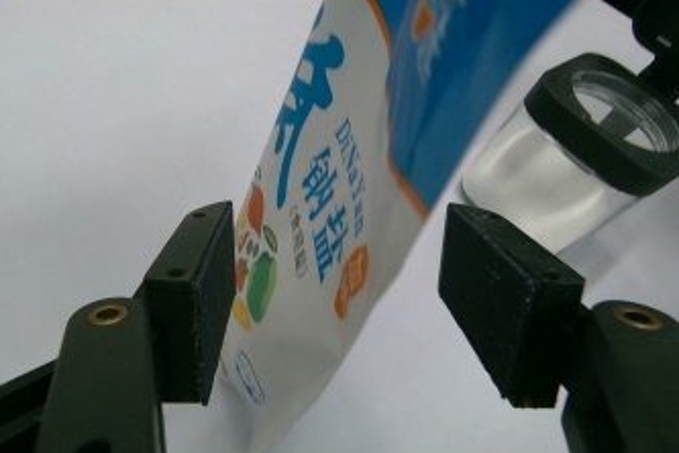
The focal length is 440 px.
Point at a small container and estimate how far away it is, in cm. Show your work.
Pixel: (596, 141)
Opposite edges: (519, 108), (635, 201)
Apparent size = √((635 − 519)² + (201 − 108)²) = 149 px
Real size ≈ 6.7 cm
Depth = focal length × real size / apparent size = 440 × 6.7 / 149 = 19.8 cm
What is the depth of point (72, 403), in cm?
5.4
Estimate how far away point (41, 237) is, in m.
0.19
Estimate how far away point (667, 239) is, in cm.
29.2
